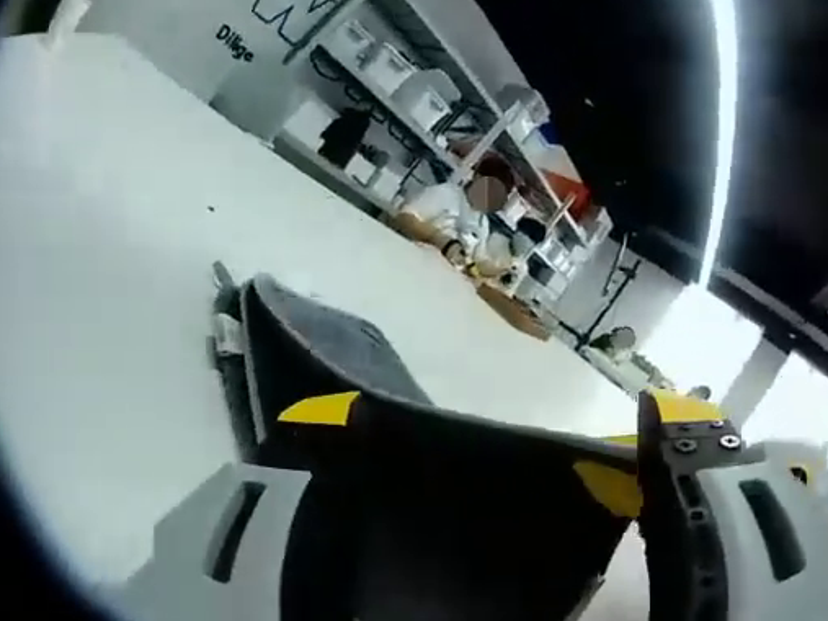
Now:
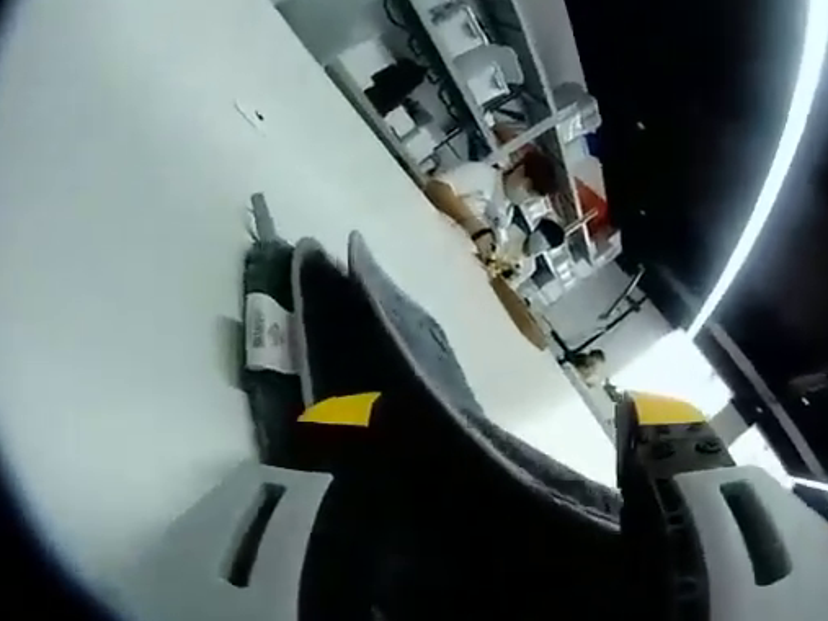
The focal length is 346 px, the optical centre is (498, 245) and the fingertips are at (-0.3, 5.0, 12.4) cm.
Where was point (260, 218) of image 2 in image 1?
[221, 275]
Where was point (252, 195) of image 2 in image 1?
[213, 263]
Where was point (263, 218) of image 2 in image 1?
[224, 275]
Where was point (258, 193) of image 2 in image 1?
[217, 261]
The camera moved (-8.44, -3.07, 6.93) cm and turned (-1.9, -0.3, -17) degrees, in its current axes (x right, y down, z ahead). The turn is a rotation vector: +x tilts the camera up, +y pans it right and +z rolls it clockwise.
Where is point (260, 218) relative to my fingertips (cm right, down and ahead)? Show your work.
Match in image 1: (221, 275)
Lens distortion: too large to triangulate
Estimated depth ≈ 16.4 cm
Right of the camera ≈ -13.7 cm
Down from the camera ≈ -1.6 cm
From the fingertips = (right, down, depth) − fingertips = (-13.7, -1.6, 16.4) − (-0.3, 5.0, 12.4) = (-13.4, -6.6, 4.0) cm
Between the fingers? no
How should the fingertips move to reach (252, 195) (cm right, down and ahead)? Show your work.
Match in image 1: (213, 263)
Lens distortion: too large to triangulate
Estimated depth ≈ 17.7 cm
Right of the camera ≈ -15.6 cm
Down from the camera ≈ -3.2 cm
From the fingertips = (right, down, depth) − fingertips = (-15.6, -3.2, 17.7) − (-0.3, 5.0, 12.4) = (-15.3, -8.2, 5.3) cm
Between the fingers? no
